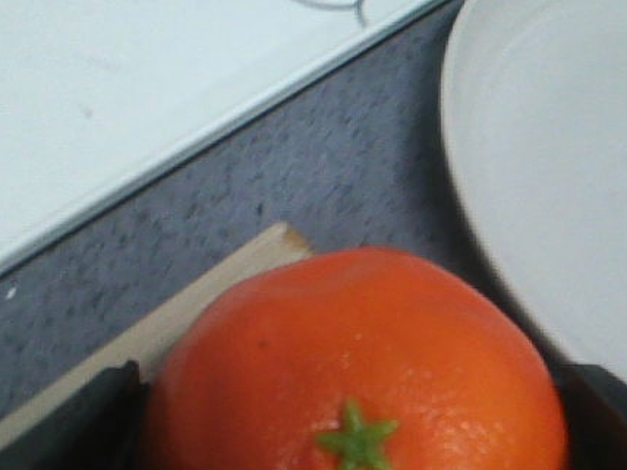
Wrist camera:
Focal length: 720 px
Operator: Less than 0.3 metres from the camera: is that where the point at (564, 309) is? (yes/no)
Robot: Yes.
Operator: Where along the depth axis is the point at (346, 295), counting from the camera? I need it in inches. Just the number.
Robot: 4.0
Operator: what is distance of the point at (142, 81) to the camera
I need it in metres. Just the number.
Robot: 0.225
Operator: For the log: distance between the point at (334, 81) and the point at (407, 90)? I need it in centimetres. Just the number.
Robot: 2.5
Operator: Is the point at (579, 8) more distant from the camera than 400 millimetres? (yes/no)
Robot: No.
